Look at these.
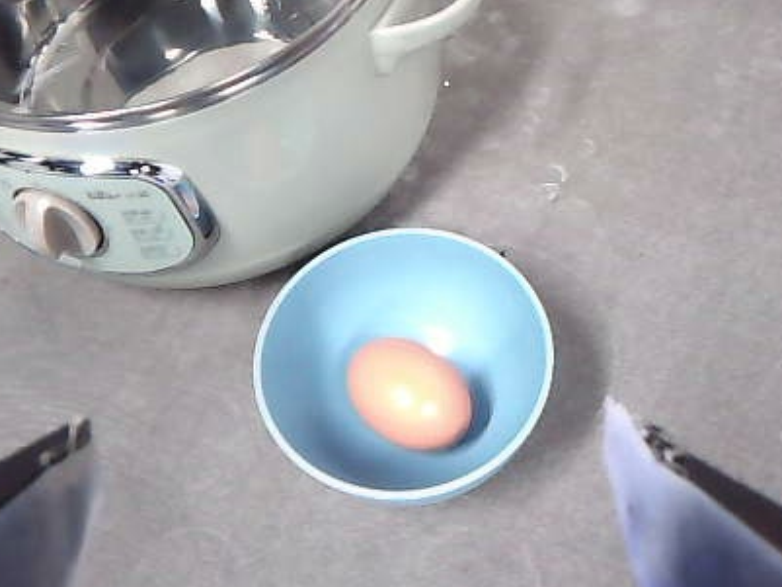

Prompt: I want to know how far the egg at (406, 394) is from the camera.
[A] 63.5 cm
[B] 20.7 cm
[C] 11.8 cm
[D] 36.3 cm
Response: [D] 36.3 cm

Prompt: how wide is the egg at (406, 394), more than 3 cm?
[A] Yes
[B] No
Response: [A] Yes

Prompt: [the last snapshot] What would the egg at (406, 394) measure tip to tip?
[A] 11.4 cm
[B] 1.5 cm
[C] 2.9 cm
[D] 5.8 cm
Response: [D] 5.8 cm

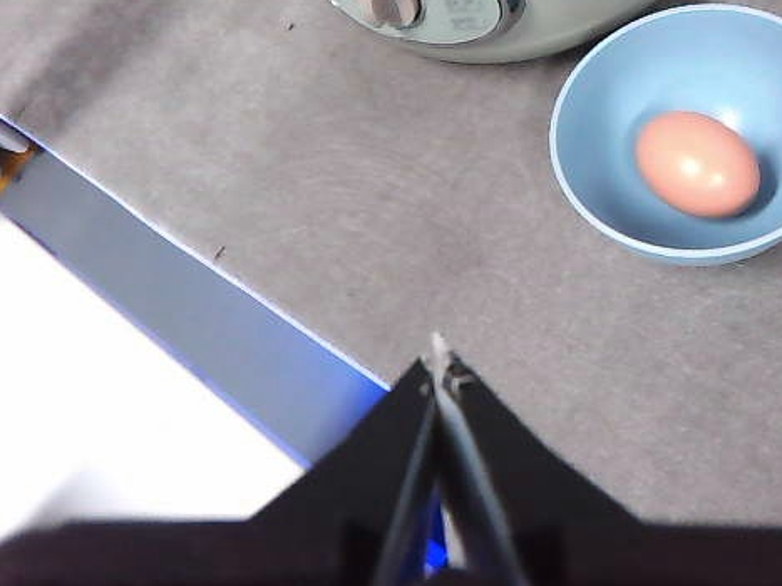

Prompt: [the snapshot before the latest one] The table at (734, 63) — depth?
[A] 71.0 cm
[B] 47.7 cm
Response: [B] 47.7 cm

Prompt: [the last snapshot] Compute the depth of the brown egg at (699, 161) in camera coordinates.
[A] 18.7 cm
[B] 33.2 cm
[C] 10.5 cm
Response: [B] 33.2 cm

